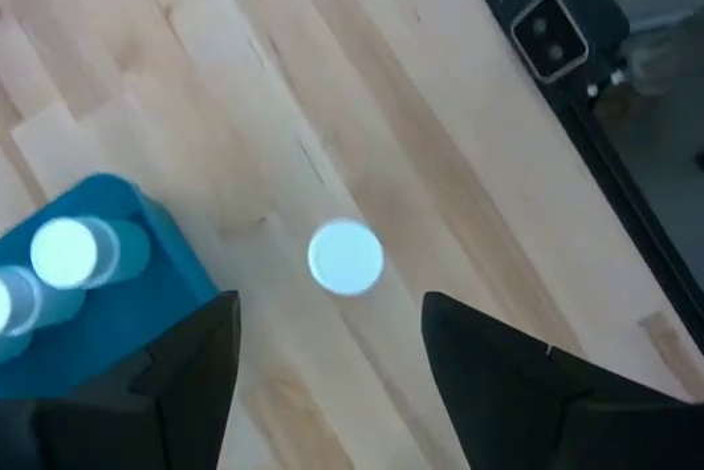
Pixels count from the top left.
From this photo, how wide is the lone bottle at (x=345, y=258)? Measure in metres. Approximately 0.039 m
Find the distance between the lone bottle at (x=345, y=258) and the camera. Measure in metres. Approximately 0.216 m
